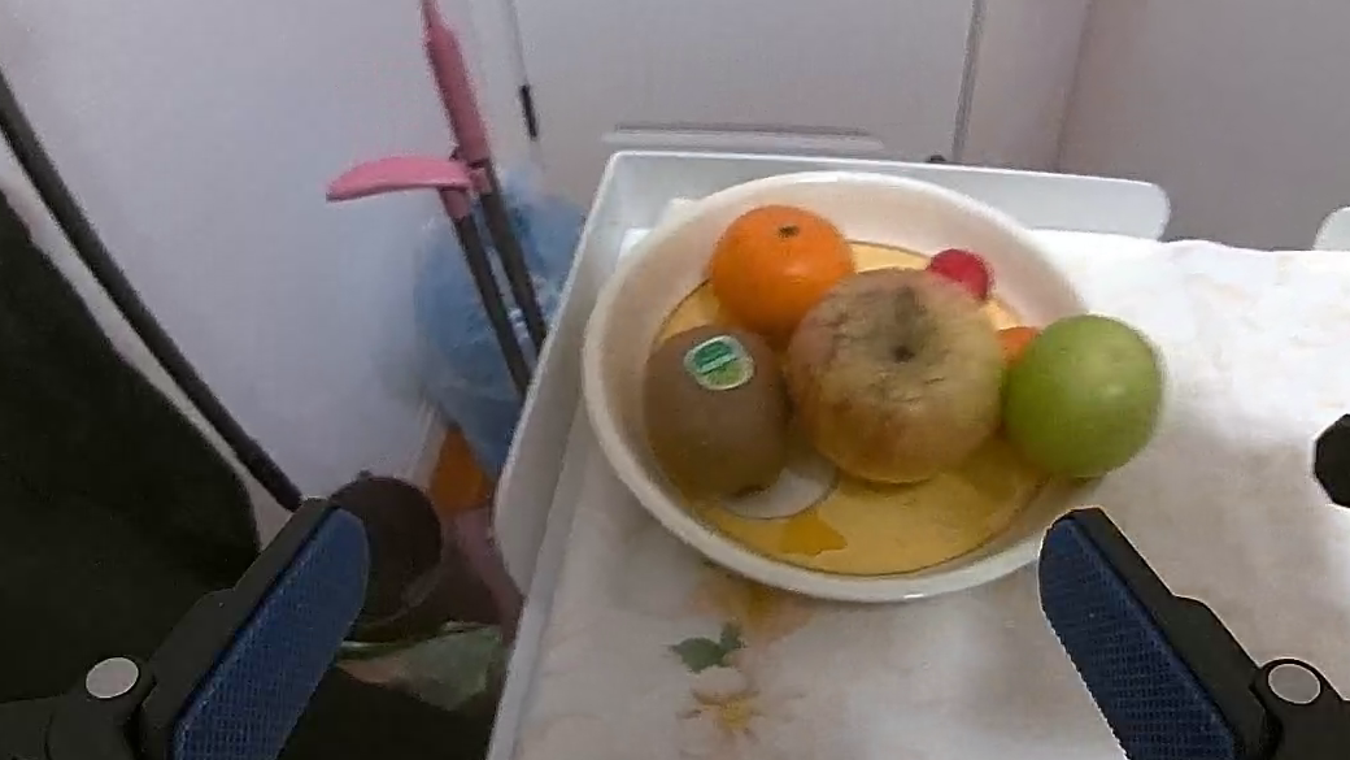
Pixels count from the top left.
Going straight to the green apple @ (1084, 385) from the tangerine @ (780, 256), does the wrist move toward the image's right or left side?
Right.
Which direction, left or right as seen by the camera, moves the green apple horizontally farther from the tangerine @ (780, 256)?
Right.
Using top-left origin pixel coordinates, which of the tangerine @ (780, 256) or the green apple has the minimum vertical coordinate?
The tangerine.
